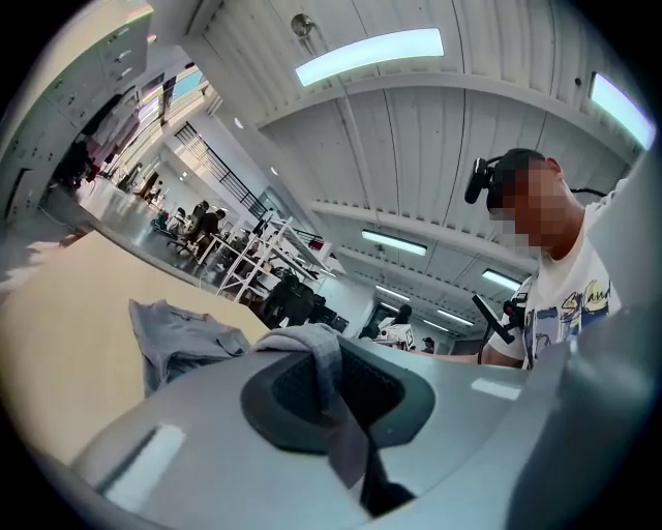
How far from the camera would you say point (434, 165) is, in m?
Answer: It's about 1.37 m away.
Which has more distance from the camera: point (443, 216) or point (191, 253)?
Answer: Point (191, 253), it's more distant.
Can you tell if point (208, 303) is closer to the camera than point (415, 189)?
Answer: yes
